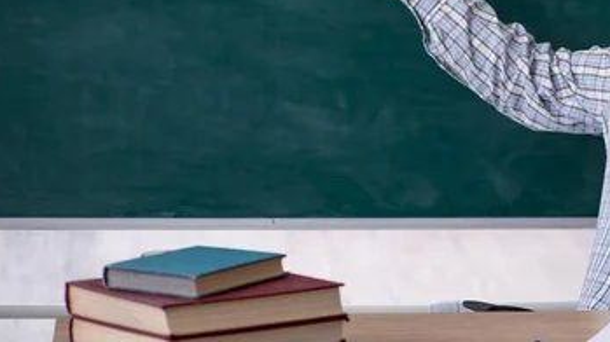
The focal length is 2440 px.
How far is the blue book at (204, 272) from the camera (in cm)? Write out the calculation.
Endpoints: (102, 272), (284, 272)
Actual size ≈ 19.2 cm
Size in pixels = 284 - 102 = 182 px
Distance = focal length * actual size / size in pixels = 2440 * 19.2 / 182 = 257.4 cm
